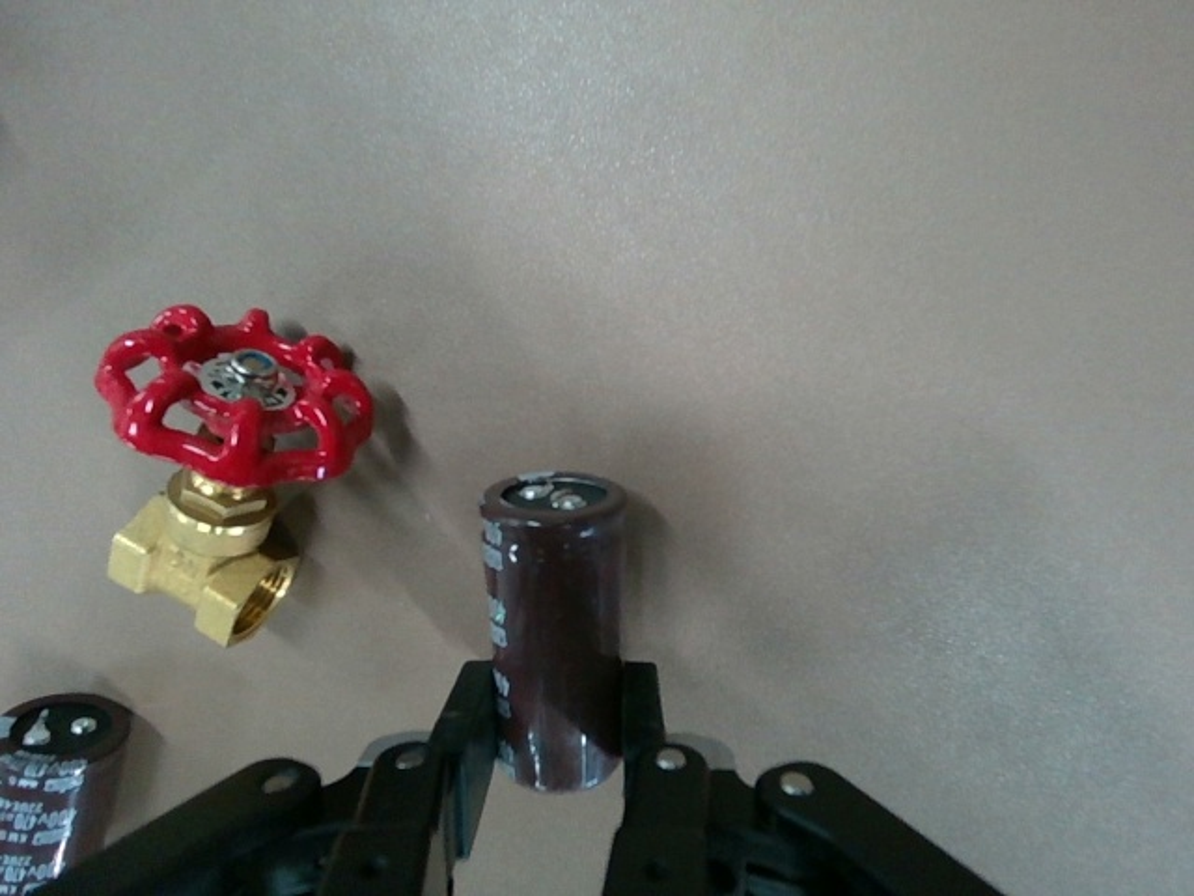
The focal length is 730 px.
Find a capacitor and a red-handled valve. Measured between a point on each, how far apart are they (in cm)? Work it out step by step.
Capacitor: pixel (553, 532), depth ≈ 13.5 cm
Red-handled valve: pixel (254, 387), depth ≈ 14.4 cm
Difference in the image plane ≈ 6.6 cm
Depth difference = 14.4 - 13.5 = 0.9 cm
Distance = sqrt(difference in the image plane^2 + depth difference^2) = sqrt(6.6^2 + 0.9^2) = 6.7 cm
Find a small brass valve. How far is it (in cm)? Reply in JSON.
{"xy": [206, 542], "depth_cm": 15.8}
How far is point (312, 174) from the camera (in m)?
0.17
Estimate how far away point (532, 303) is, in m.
0.16
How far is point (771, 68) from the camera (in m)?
0.15
